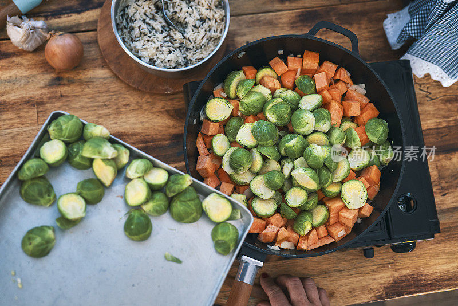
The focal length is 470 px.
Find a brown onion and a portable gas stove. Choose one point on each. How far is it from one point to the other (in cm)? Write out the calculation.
Brown onion: at (63, 51), depth ~ 71.3 cm
Portable gas stove: at (414, 180), depth ~ 70.2 cm
Offset in the image plane ~ 56.5 cm
Depth offset = 71.3 - 70.2 = 1.1 cm
Distance = sqrt(offset in the image plane**2 + depth offset**2) = sqrt(56.5**2 + 1.1**2) = 56.5 cm
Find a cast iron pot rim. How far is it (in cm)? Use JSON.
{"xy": [370, 70], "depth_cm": 65.4}
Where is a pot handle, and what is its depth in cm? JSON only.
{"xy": [338, 31], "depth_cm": 66.9}
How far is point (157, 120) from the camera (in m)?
0.765
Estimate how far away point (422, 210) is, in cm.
69.2
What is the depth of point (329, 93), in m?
0.688
